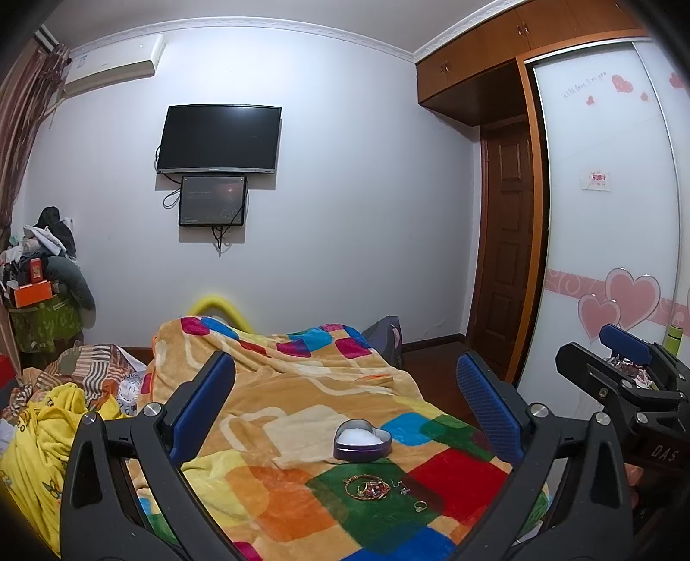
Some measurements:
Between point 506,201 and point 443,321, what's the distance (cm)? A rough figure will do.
Roughly 117cm.
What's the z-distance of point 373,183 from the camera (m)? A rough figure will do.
1.73m, roughly.
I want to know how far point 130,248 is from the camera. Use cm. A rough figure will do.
Close to 121cm.
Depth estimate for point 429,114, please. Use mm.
Maybe 1806mm.
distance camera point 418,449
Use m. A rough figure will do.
Roughly 0.39m.
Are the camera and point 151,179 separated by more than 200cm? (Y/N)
N
